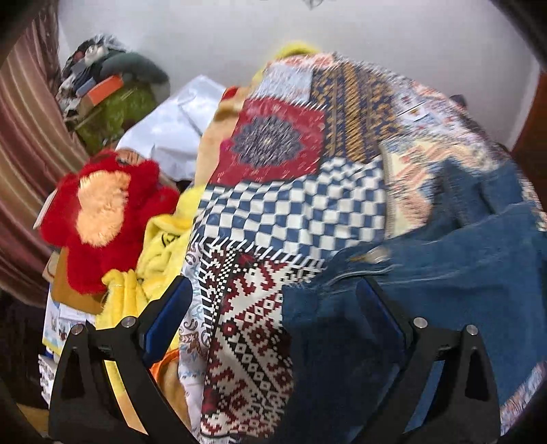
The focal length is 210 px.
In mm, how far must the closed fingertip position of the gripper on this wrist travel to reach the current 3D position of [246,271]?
81

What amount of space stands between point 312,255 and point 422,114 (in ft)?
1.394

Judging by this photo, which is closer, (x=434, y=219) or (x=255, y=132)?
(x=434, y=219)

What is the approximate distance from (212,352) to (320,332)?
0.328 feet

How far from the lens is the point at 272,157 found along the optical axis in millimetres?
320

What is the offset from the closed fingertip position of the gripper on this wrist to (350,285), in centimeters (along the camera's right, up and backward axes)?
(6.7, -2.3, -4.1)

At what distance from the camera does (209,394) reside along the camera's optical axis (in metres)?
0.139

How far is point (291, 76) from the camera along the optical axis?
38.6cm

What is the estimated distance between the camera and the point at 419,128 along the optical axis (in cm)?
28.4

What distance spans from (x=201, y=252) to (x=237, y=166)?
15.2 centimetres

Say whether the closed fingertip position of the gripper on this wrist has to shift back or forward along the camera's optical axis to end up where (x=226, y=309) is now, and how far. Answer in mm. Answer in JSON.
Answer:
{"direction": "forward", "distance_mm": 50}

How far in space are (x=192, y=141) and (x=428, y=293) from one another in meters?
0.569

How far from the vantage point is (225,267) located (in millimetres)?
205

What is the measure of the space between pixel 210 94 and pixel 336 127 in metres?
0.452

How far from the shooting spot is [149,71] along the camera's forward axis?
894 mm

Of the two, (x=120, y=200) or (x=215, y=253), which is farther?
(x=120, y=200)

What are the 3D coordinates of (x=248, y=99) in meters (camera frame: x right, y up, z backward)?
(-0.050, 0.232, -0.357)

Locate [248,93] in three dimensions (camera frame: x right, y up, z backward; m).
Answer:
(-0.055, 0.262, -0.377)

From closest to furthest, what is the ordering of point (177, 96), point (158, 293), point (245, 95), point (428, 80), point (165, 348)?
point (165, 348), point (158, 293), point (245, 95), point (177, 96), point (428, 80)

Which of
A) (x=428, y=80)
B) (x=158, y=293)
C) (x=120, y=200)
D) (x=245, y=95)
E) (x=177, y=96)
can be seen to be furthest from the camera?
(x=428, y=80)

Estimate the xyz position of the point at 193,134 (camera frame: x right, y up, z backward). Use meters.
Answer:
(-0.224, 0.238, -0.518)

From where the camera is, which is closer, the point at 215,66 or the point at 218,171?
the point at 218,171

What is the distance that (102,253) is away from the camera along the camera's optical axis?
0.251 meters

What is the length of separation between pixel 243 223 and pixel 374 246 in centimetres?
13.8

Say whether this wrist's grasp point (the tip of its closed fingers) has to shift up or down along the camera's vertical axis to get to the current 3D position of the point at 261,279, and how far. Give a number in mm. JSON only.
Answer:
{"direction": "down", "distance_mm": 24}

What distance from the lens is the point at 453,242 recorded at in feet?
0.512

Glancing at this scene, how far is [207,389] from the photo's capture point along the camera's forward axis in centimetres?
14.2
